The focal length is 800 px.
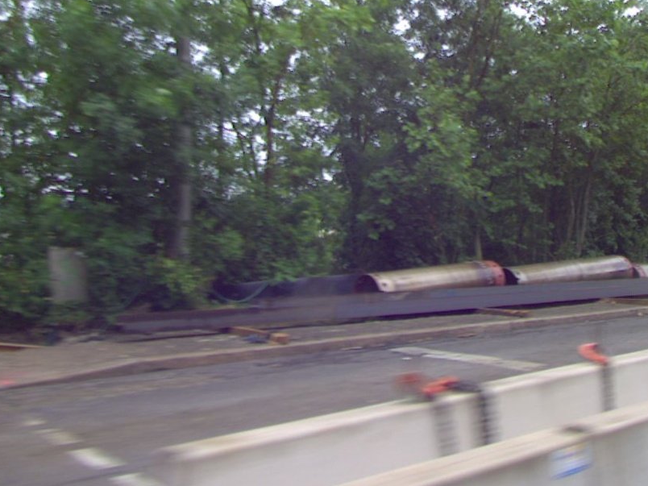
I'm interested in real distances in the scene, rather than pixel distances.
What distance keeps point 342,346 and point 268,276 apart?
4598mm

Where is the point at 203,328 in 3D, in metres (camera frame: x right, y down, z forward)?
(-1.63, 1.12, 10.94)

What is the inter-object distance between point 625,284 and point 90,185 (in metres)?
11.1

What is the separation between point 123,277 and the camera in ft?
41.1

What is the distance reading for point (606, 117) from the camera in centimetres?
1946

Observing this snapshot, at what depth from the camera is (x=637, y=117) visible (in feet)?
67.3

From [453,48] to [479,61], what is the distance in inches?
83.1

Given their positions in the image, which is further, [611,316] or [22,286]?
[611,316]

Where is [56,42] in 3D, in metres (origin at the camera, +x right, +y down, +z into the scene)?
(-3.90, -2.82, 11.64)

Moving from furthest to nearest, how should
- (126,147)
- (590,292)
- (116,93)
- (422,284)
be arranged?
(590,292) → (422,284) → (116,93) → (126,147)

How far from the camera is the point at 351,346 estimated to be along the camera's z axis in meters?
10.2

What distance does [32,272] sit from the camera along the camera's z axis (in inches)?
454

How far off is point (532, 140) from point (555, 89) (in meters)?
1.89

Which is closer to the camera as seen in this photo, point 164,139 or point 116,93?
point 116,93

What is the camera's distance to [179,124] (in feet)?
39.1

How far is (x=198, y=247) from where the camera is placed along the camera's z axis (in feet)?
41.8

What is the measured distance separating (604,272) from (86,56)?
11.3 metres

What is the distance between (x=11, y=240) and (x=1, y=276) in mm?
495

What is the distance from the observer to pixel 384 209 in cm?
1709

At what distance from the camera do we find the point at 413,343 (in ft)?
34.7

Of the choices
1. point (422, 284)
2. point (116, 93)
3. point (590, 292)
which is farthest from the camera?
point (590, 292)

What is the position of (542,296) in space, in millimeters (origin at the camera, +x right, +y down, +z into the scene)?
(4156, 966, 15194)

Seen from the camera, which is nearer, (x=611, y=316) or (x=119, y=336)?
(x=119, y=336)
